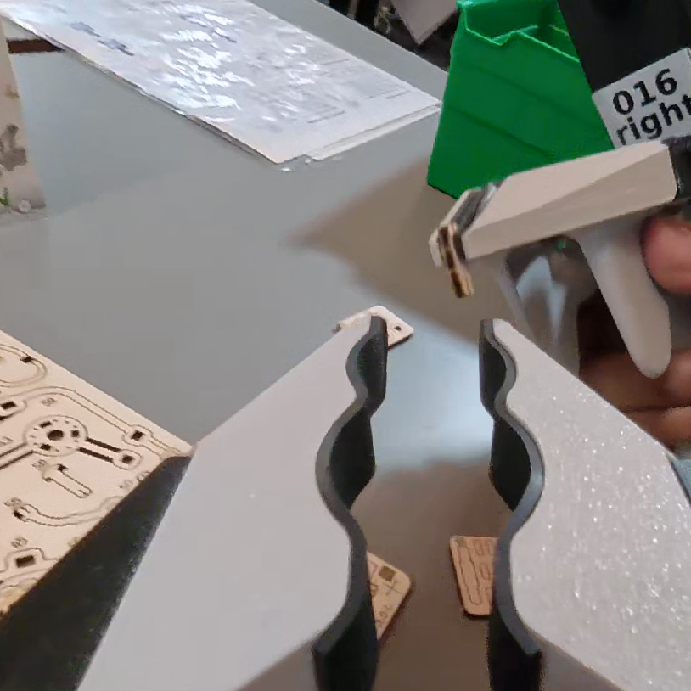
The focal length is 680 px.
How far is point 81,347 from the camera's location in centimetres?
25.3

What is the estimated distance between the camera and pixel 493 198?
0.149 meters

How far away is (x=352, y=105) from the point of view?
0.501 metres

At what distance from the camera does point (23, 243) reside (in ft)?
0.952

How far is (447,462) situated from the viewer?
0.811 ft

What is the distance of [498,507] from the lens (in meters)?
0.236

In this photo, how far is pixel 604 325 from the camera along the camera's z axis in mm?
228

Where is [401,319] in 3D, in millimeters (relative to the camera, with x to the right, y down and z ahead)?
(29, -11, 311)

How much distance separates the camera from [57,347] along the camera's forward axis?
0.251 m

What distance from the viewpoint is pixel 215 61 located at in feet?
1.622
